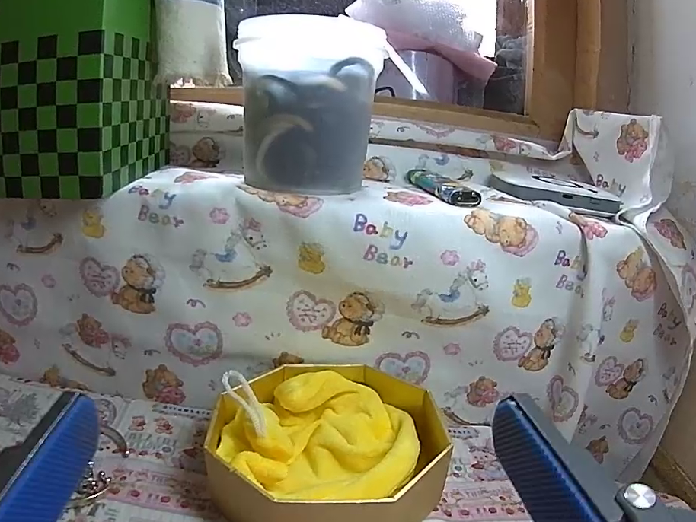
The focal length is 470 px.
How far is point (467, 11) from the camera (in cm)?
39.4
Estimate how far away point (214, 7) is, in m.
0.276
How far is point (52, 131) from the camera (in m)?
0.224
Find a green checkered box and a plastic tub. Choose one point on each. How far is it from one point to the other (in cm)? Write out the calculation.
Green checkered box: at (27, 89), depth ~ 21.5 cm
Plastic tub: at (311, 71), depth ~ 24.7 cm
Difference in the image plane ~ 15.7 cm
Depth difference = 24.7 - 21.5 = 3.2 cm
Distance = sqrt(difference in the image plane**2 + depth difference**2) = sqrt(15.7**2 + 3.2**2) = 16.0 cm
